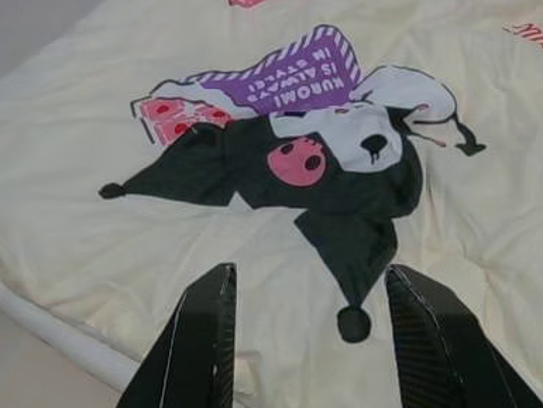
I want to know how far the surface at (413, 69) is from the camera. Give it in cm. A rough figure will do. Number only.
46
Tell me the distance from the viewpoint to the surface at (257, 33). Give it in cm. A rough figure will do. Number only.
50
Could you check which is nearer to the camera, the surface at (478, 209) or the surface at (141, 113)?
surface at (478, 209)
If I'm looking through this camera, how far away is the surface at (377, 165), in cm? A rough figure will do. Number only.
39
distance camera the surface at (429, 205)
Give it in cm. A rough figure will do. Number only.
38
dist the surface at (377, 165) to the surface at (478, 209), in cm? A rough figure will do. Number only.
7
